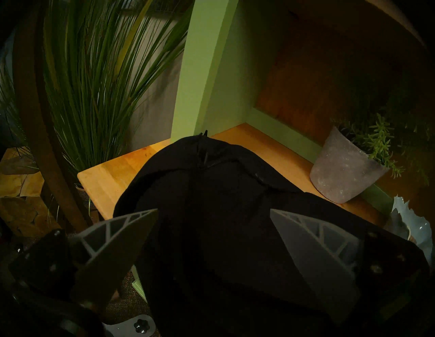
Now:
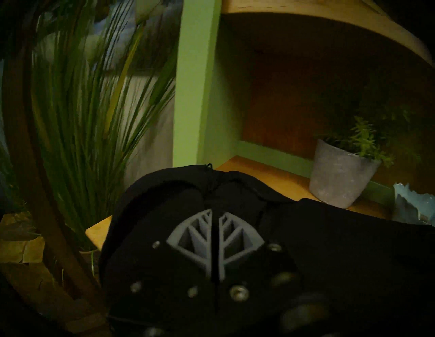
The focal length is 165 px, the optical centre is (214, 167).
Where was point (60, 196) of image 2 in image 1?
[64, 134]
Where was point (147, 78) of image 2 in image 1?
[166, 21]
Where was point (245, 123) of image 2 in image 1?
[262, 90]
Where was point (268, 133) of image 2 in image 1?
[284, 106]
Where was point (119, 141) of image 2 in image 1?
[129, 84]
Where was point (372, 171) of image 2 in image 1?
[377, 175]
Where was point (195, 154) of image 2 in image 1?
[196, 117]
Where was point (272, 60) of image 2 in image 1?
[307, 27]
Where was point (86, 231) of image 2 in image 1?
[79, 175]
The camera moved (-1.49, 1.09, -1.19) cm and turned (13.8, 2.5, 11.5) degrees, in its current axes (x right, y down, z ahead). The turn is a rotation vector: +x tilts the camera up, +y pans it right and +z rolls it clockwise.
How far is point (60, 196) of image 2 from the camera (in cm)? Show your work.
Same point in image 1: (64, 134)
Lens distortion: too large to triangulate
Depth by eye ≈ 52.3 cm
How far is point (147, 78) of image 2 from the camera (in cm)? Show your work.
Same point in image 1: (166, 21)
Lens distortion: too large to triangulate
Depth by eye ≈ 62.1 cm
